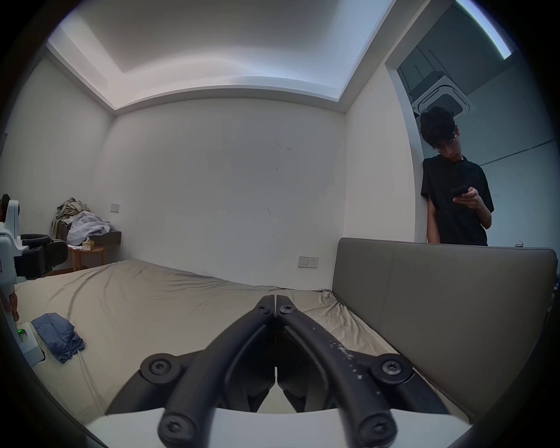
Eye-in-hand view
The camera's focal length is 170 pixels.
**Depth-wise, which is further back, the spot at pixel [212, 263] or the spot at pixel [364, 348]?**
In this photo, of the spot at pixel [212, 263] and the spot at pixel [364, 348], the more distant one is the spot at pixel [212, 263].

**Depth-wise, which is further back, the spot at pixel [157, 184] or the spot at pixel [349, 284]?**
In this photo, of the spot at pixel [157, 184] and the spot at pixel [349, 284], the more distant one is the spot at pixel [157, 184].

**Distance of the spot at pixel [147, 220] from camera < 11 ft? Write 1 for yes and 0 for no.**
1

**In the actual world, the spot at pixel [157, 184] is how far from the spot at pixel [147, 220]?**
The spot at pixel [157, 184] and the spot at pixel [147, 220] sit about 1.2 ft from each other.

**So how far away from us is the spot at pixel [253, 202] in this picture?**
The distance between the lens and the spot at pixel [253, 202] is 4.6 ft.

